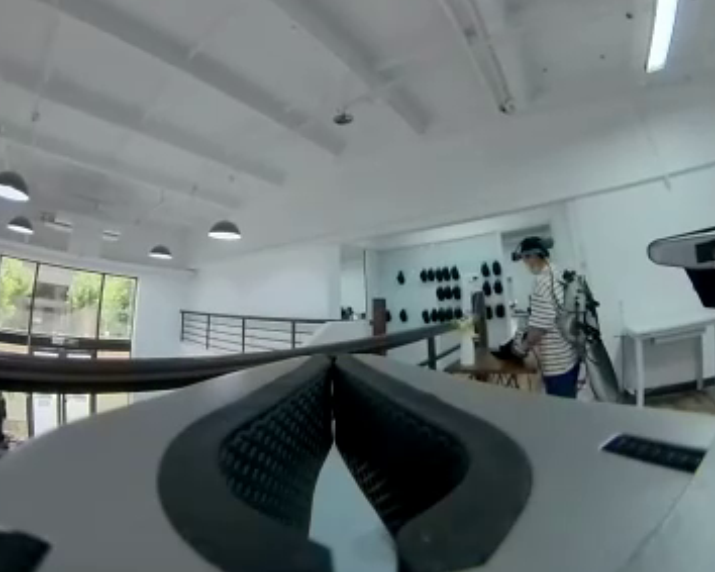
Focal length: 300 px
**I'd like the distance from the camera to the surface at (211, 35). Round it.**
The depth is 200 centimetres.

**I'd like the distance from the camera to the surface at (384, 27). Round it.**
The depth is 210 centimetres.

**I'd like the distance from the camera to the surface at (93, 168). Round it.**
The depth is 338 centimetres.

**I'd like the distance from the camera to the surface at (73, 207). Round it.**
The depth is 399 centimetres.

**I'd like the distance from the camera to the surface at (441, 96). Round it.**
The depth is 310 centimetres.

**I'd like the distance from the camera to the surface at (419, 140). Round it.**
The depth is 386 centimetres.

